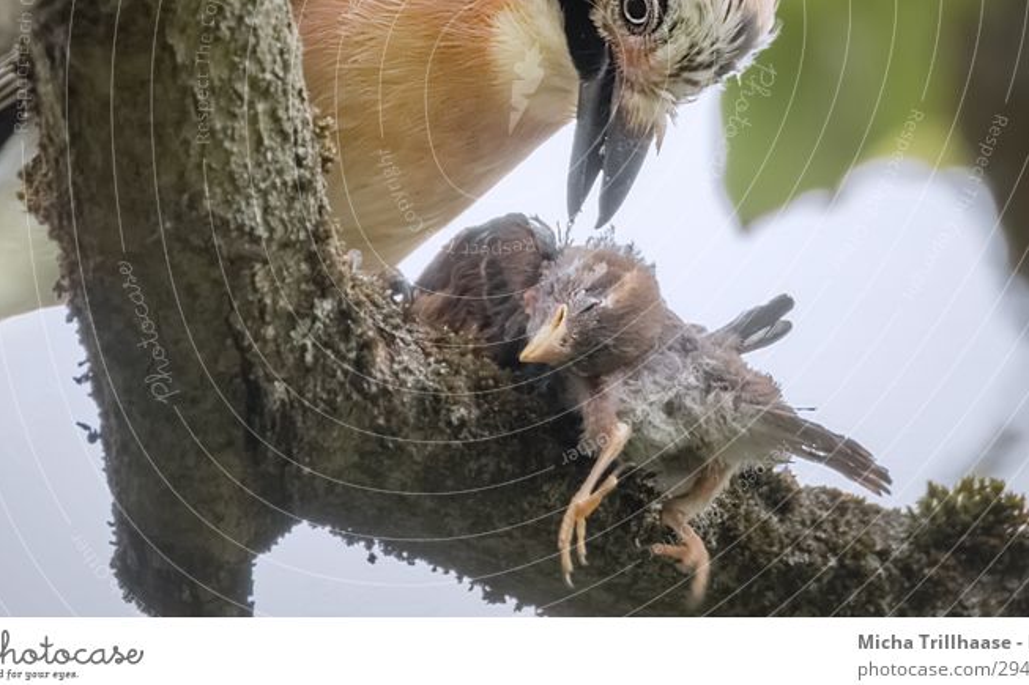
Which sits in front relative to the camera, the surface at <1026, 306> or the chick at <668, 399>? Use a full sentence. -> In the comparison between the surface at <1026, 306> and the chick at <668, 399>, the closer to the camera is the chick at <668, 399>.
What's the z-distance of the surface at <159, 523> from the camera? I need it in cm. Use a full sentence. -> From where the picture was taken, the surface at <159, 523> is about 33 centimetres away.
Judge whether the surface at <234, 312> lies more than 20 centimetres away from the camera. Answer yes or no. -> Yes.
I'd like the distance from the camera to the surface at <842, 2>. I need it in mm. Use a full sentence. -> The surface at <842, 2> appears at a camera distance of 393 millimetres.
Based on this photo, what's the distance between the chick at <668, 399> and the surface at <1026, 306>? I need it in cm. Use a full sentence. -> The vector from the chick at <668, 399> to the surface at <1026, 306> has a length of 9 centimetres.
